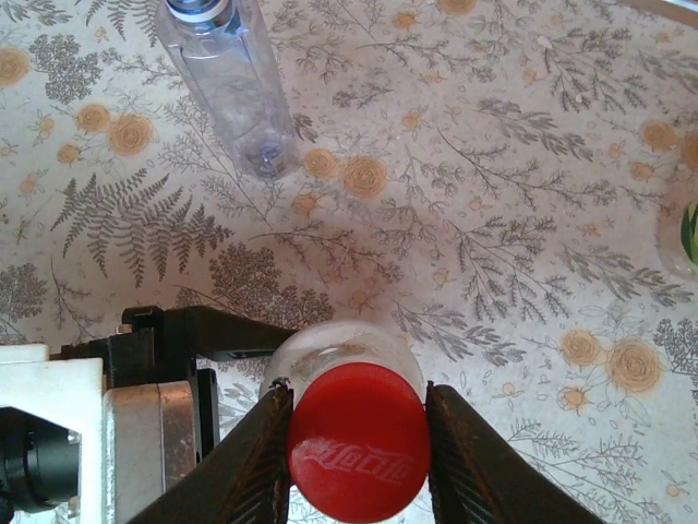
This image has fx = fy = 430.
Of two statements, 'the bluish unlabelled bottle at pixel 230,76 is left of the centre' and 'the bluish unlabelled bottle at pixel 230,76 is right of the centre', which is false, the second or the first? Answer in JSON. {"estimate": "the second"}
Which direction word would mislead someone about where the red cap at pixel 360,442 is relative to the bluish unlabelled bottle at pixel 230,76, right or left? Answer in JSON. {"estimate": "left"}
